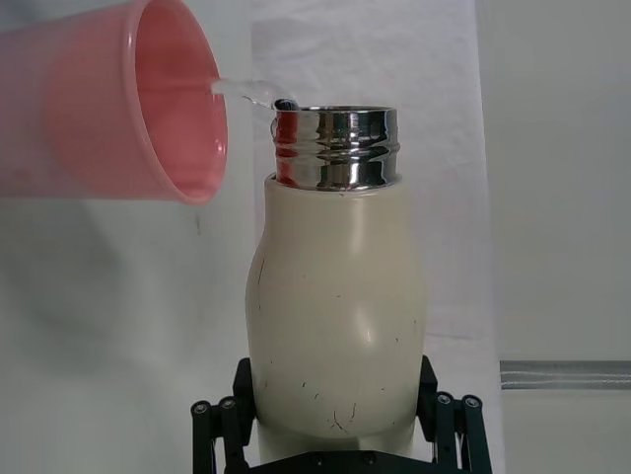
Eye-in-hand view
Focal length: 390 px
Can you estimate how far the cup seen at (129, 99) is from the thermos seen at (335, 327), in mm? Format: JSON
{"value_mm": 89}
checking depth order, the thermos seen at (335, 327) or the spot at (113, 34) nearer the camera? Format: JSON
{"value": "spot at (113, 34)"}
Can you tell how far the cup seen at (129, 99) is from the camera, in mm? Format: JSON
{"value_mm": 99}
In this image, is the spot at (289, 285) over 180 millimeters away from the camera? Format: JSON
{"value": false}
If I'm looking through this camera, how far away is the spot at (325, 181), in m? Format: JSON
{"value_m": 0.121}
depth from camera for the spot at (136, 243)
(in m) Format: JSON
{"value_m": 0.238}
